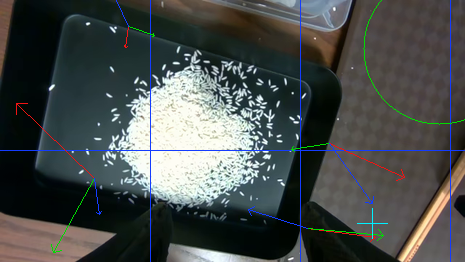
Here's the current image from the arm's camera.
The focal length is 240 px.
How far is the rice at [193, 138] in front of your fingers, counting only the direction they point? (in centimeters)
approx. 13.9 cm
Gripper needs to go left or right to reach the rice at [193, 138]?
left
